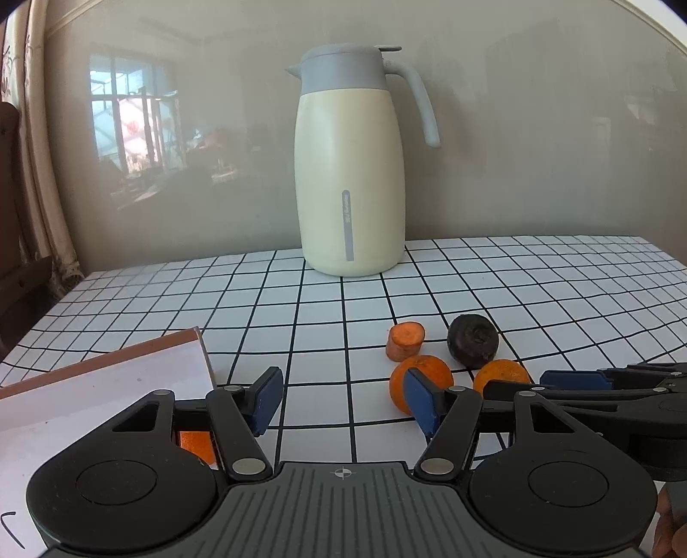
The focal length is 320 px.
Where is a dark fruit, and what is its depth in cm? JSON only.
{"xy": [473, 338], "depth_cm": 22.4}
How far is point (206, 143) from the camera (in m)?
0.415
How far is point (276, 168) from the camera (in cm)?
44.0
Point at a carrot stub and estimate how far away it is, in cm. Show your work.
Position in the image: (406, 336)
Endpoints: (388, 337), (420, 345)
Apparent size = sqrt((420 - 388)^2 + (345 - 337)^2) = 33 px
Physical size: about 2.5 cm
Distance from the camera = focal length * physical size / apparent size = 320 * 2.5 / 33 = 24.2 cm
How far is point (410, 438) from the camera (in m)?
0.183
